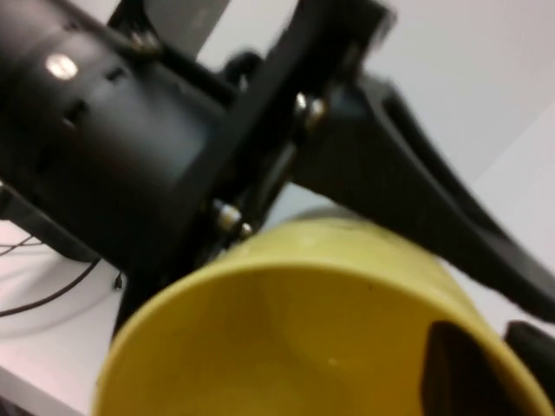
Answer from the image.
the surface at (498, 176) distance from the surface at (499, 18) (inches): 9.4
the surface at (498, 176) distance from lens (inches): 33.1
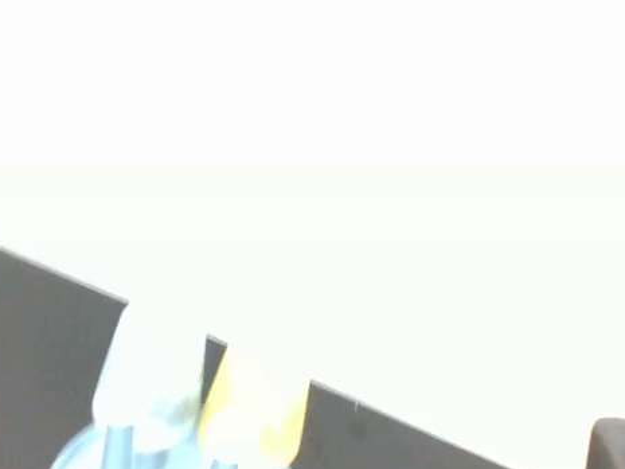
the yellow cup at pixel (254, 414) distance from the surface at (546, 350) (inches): 10.8
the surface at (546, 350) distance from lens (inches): 25.4
